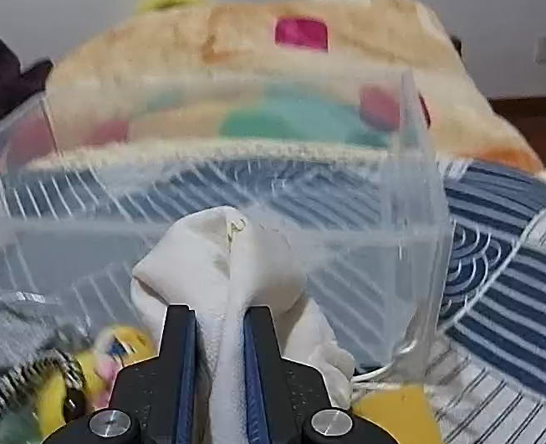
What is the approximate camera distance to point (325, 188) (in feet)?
1.086

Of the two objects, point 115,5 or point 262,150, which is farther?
point 115,5

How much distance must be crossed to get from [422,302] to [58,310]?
153 mm

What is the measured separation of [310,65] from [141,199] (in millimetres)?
421

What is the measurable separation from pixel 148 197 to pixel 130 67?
1.641 ft

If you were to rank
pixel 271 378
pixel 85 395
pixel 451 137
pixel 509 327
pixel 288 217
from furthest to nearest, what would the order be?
pixel 451 137 → pixel 288 217 → pixel 509 327 → pixel 85 395 → pixel 271 378

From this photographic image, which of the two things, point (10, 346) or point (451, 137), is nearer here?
point (10, 346)

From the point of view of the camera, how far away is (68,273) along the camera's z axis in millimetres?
206

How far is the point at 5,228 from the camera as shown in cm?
19.4

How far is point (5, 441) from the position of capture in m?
0.156

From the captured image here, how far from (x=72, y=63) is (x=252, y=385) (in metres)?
0.861

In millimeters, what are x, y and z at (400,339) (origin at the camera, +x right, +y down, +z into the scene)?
(51, 46, 197)

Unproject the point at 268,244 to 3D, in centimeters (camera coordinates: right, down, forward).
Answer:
(-0.1, 0.6, 13.7)

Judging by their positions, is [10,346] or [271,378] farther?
[10,346]

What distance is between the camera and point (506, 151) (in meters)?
0.499

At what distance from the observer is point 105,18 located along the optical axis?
1.510 meters

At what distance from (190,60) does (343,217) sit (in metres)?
0.529

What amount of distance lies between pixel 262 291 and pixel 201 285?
0.016 meters

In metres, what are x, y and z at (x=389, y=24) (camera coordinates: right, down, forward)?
(0.196, -0.318, 0.791)

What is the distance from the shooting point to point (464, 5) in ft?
4.913

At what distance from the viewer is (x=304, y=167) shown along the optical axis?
352mm

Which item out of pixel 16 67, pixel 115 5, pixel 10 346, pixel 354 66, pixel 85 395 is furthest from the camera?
pixel 115 5

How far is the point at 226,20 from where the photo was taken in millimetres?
805
